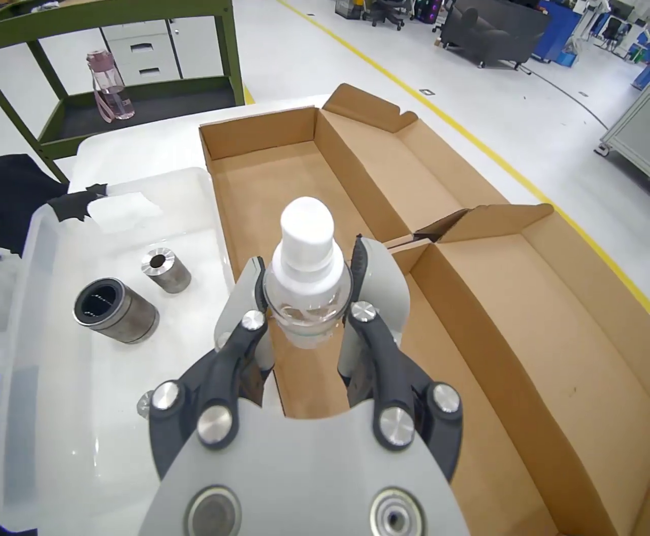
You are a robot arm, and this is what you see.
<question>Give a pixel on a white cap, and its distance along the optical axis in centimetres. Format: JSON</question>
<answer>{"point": [307, 221], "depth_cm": 7}</answer>
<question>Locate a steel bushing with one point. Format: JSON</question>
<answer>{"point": [164, 269]}</answer>
